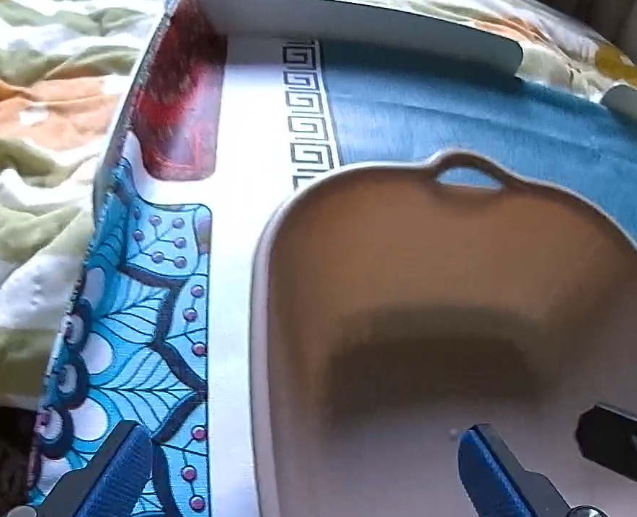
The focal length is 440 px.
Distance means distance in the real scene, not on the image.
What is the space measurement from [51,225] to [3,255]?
0.057 m

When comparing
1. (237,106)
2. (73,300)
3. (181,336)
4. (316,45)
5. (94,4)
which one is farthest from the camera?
(94,4)

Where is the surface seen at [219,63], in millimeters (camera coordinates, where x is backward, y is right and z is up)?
(-267, -63, 129)

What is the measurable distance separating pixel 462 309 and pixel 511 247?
0.033 meters

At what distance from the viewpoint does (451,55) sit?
312 millimetres

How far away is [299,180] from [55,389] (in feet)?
0.476

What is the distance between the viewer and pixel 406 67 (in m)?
0.297

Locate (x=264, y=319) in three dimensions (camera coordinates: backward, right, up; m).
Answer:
(-0.101, -0.013, -0.014)

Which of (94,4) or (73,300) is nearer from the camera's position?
(73,300)

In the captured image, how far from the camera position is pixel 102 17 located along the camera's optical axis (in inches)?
24.77

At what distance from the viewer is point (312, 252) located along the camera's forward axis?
5.39 inches

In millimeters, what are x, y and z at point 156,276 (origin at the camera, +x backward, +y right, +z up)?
(-172, -65, -6)

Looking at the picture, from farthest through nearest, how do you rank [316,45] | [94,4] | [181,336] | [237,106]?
1. [94,4]
2. [316,45]
3. [237,106]
4. [181,336]

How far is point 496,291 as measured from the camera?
0.557 ft

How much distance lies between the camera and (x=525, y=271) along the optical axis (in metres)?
0.165

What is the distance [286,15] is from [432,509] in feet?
0.996

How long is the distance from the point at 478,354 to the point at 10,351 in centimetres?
37.7

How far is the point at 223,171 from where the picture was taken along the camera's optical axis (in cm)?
21.1

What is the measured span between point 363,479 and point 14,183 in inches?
17.87

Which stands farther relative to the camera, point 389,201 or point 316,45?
point 316,45

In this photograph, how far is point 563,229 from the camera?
0.497 ft

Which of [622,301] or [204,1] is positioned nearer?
[622,301]

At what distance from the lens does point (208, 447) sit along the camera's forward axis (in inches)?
5.46
